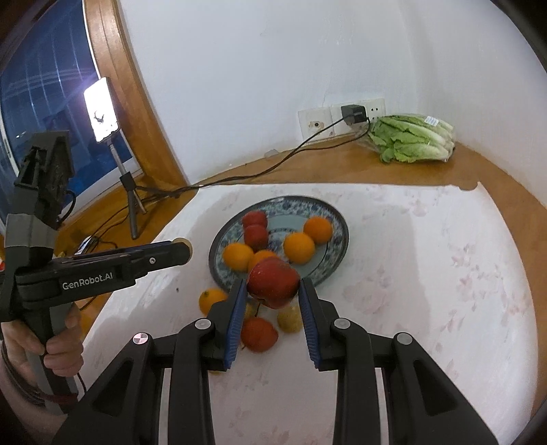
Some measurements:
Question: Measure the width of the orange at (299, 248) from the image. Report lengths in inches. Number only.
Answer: 1.3

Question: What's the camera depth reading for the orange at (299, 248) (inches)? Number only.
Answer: 8.6

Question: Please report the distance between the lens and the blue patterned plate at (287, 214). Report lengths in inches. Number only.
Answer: 11.9

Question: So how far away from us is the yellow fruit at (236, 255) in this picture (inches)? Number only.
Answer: 9.1

